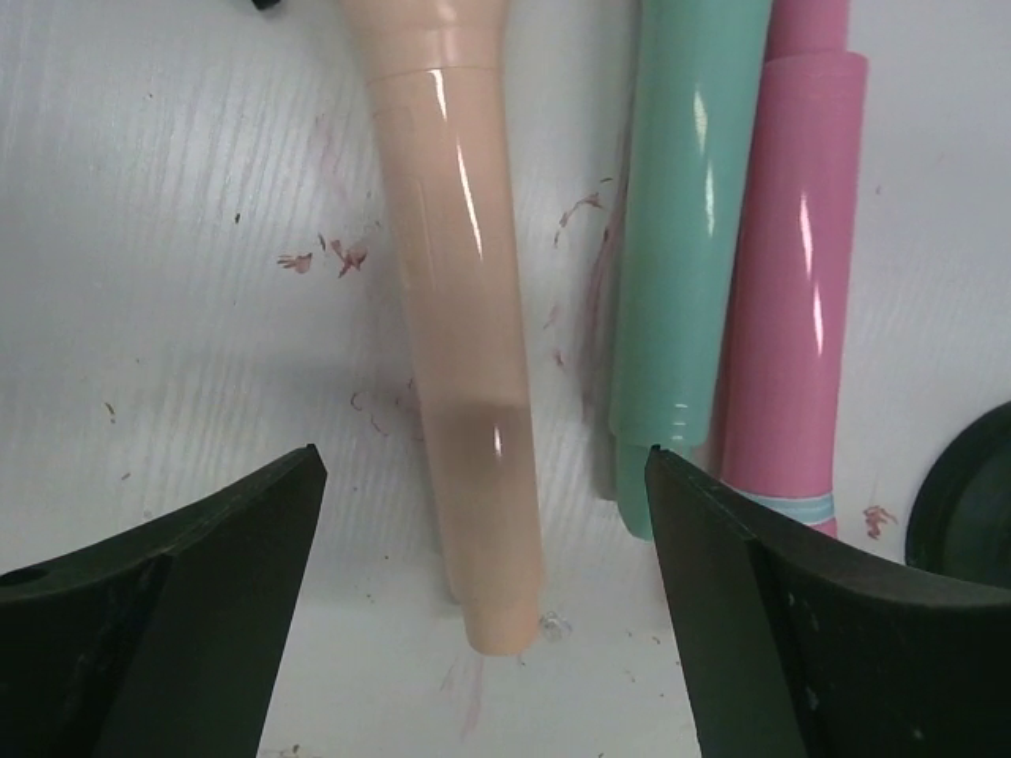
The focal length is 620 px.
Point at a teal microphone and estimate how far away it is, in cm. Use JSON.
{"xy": [700, 46], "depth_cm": 16.0}
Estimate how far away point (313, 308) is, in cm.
18.7
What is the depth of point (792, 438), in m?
0.19
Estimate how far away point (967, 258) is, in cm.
23.3
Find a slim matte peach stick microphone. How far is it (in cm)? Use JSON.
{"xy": [433, 51], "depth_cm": 14.6}
